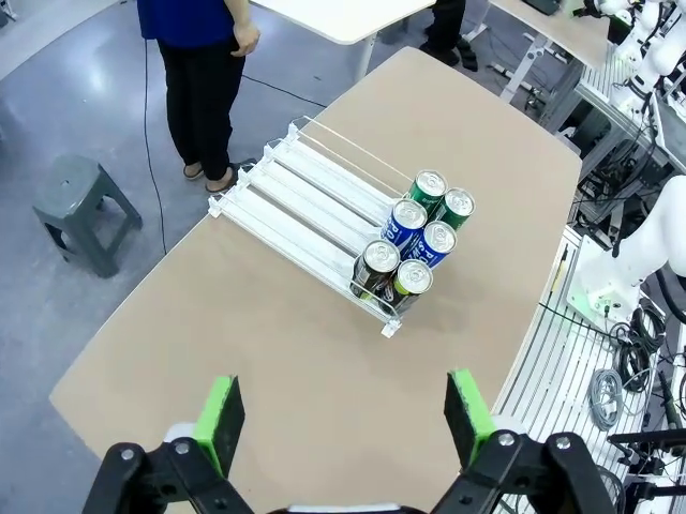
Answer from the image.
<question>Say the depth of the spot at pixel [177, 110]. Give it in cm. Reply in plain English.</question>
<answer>Relative to the camera, the spot at pixel [177, 110] sits at a depth of 133.0 cm.</answer>
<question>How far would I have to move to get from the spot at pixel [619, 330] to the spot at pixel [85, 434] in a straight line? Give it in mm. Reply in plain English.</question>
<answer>Straight-line distance, the spot at pixel [619, 330] to the spot at pixel [85, 434]: 1198 mm.</answer>
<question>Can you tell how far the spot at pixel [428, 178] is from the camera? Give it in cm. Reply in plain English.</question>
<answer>Looking through the camera, the spot at pixel [428, 178] is about 58.7 cm away.</answer>
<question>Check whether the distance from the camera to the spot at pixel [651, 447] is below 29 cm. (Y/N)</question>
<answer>N</answer>
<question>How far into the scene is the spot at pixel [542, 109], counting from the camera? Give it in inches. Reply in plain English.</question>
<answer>In this image, the depth of the spot at pixel [542, 109] is roughly 89.6 in.</answer>
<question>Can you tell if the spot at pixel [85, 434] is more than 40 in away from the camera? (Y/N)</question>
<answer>N</answer>
